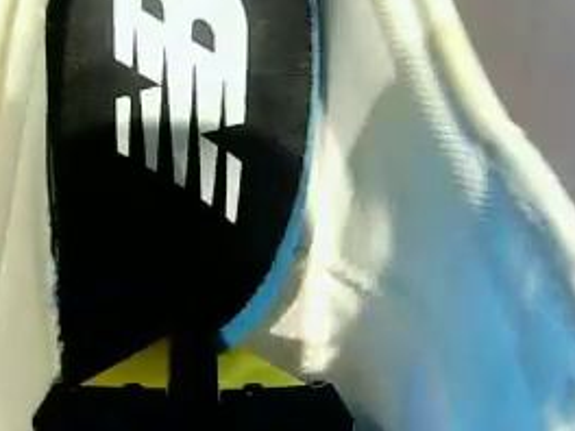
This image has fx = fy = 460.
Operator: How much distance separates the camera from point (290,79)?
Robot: 10 cm
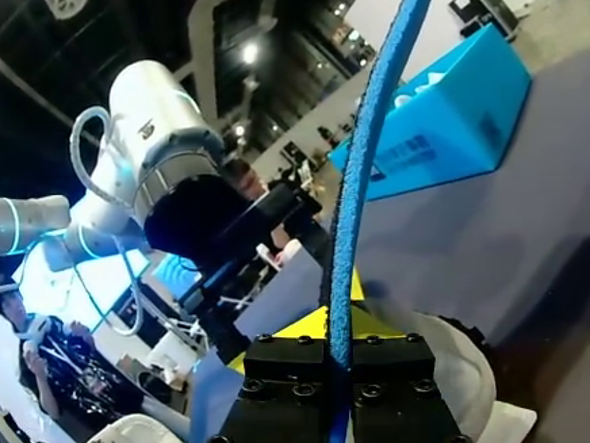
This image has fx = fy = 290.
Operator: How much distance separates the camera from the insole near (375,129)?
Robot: 8 cm
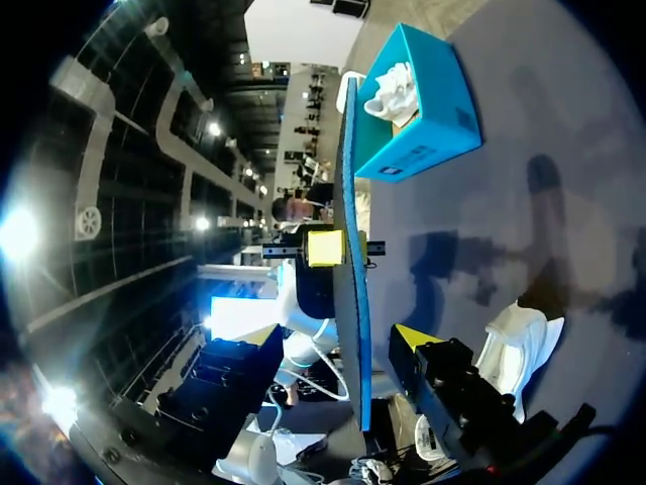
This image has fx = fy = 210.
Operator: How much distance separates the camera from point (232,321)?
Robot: 164 cm
